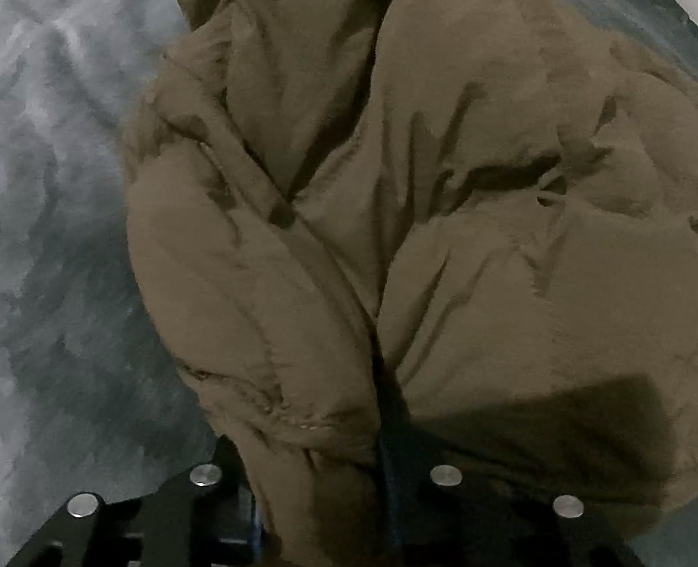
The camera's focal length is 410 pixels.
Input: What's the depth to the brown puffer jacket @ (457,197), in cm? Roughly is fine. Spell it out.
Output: twelve centimetres
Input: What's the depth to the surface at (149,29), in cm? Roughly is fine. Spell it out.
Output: twenty-one centimetres
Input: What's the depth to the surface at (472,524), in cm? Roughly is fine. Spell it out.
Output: six centimetres
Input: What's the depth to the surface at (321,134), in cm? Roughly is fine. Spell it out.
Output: twelve centimetres
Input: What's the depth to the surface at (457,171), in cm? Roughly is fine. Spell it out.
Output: twelve centimetres
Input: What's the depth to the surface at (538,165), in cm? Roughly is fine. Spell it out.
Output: twelve centimetres
